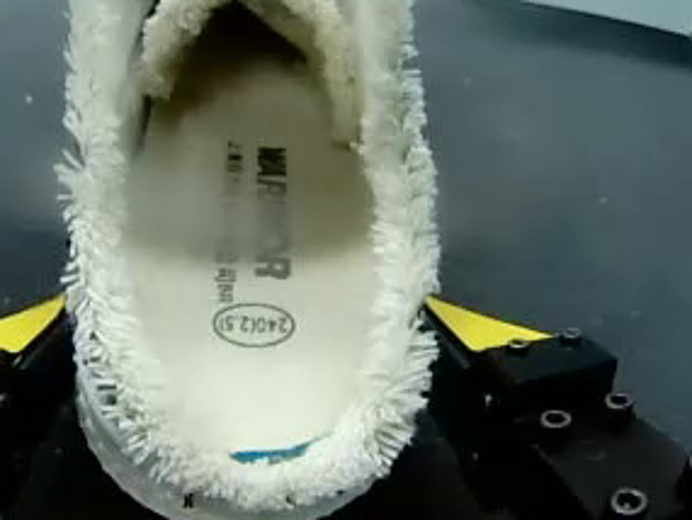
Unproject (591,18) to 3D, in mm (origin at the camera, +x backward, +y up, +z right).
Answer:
(-362, 183, 216)

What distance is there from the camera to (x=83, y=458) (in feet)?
0.333

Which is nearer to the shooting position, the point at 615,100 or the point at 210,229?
the point at 210,229

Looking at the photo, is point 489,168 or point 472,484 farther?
point 489,168

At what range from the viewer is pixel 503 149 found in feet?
0.686

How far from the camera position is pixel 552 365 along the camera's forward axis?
8.0cm

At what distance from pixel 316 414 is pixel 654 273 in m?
0.145

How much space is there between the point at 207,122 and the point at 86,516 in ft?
0.379

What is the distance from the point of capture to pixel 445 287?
0.155 metres

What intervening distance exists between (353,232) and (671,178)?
0.185 m

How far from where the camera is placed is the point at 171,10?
103mm

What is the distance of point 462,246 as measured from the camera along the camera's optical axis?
168 mm

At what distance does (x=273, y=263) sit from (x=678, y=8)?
47.7 cm

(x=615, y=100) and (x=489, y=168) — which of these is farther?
(x=615, y=100)

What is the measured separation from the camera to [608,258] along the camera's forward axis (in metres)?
0.174

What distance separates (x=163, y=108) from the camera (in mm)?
146

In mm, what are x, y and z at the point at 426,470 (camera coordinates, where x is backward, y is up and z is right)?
(-117, -52, 21)
